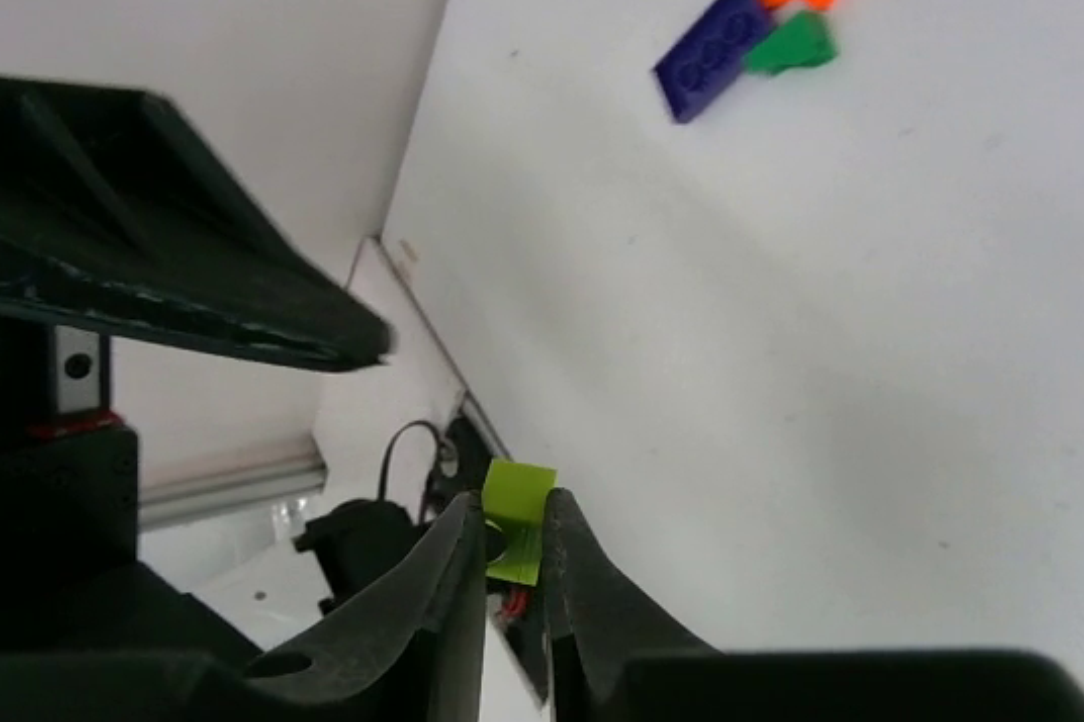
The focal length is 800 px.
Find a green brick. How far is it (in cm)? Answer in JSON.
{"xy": [799, 43], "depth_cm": 31.9}
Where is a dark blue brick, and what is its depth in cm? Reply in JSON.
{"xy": [700, 65], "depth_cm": 36.5}
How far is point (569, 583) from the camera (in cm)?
9.8
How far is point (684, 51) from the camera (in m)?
0.370
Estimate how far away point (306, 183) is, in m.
0.616
